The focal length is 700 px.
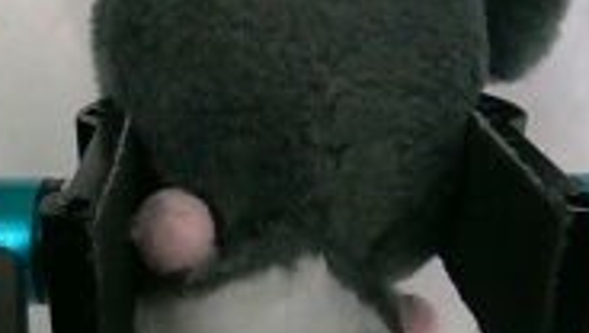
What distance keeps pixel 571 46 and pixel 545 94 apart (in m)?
0.013

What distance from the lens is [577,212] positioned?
7.4 centimetres

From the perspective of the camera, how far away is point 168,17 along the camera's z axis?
0.274ft

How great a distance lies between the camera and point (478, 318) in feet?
0.304

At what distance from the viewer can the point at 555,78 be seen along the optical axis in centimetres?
15.4

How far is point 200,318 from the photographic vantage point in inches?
3.11

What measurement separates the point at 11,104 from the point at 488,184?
11.6 centimetres

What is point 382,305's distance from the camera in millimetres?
85

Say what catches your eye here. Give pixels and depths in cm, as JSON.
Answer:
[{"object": "soft toy", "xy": [296, 36], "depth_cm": 8.1}]

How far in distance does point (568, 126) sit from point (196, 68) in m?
0.096

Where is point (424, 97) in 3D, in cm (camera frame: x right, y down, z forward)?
(1.5, -0.8, 8.6)

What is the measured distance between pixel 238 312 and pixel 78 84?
3.88 inches

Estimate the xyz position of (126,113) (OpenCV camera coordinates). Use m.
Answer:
(-0.022, -0.007, 0.090)

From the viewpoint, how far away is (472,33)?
90mm

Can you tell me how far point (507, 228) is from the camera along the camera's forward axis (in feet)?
0.277
